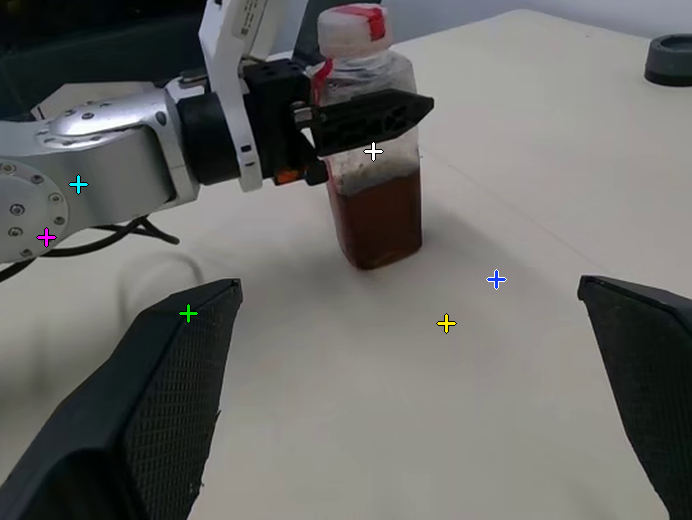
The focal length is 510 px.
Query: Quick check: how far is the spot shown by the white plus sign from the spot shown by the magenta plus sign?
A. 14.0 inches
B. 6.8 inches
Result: B
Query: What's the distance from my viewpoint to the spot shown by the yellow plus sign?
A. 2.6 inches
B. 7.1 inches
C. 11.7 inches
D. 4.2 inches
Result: C
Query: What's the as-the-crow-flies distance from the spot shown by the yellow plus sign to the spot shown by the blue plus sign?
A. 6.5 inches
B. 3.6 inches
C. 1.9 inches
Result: C
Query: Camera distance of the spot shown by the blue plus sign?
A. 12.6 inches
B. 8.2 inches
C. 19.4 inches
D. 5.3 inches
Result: A
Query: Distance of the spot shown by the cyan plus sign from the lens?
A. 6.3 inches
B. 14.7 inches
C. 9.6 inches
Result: C
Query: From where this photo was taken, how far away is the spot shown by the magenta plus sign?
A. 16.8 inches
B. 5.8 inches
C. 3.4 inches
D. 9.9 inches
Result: D
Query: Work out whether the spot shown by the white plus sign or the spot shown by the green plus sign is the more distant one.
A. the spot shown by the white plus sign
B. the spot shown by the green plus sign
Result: A
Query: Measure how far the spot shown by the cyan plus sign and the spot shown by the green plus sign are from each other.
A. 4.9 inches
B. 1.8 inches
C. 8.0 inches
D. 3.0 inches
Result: C
